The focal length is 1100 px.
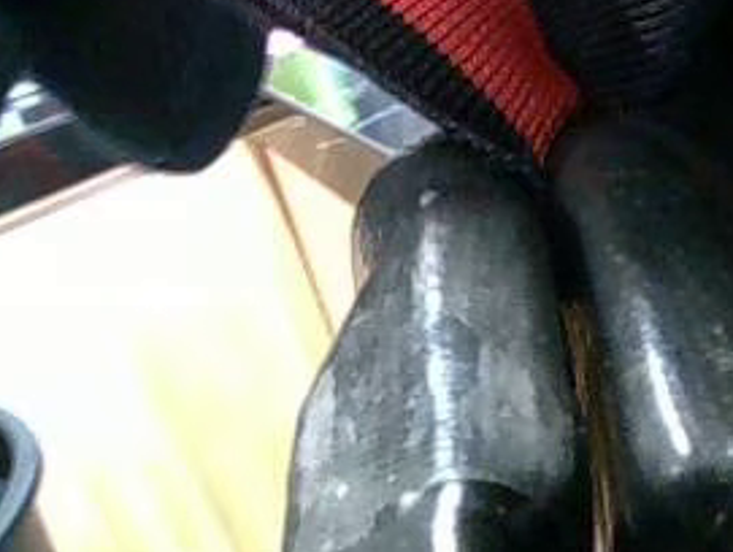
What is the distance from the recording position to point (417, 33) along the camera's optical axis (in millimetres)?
77

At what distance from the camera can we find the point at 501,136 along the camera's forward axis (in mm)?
80

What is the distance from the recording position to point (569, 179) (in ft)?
0.261

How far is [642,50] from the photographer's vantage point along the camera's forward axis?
0.078 meters

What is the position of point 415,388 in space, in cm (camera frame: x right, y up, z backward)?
(0.3, -0.6, -6.0)

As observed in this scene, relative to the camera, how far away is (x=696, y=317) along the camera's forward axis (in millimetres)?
63

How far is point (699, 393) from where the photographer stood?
5.9 centimetres

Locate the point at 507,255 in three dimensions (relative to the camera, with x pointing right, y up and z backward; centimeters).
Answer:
(0.9, 0.1, -7.0)

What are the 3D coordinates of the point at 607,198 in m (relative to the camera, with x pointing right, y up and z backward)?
(0.017, 0.005, -0.075)

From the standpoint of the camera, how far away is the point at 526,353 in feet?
0.206

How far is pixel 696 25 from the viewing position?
0.076m

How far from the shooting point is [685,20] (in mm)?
75
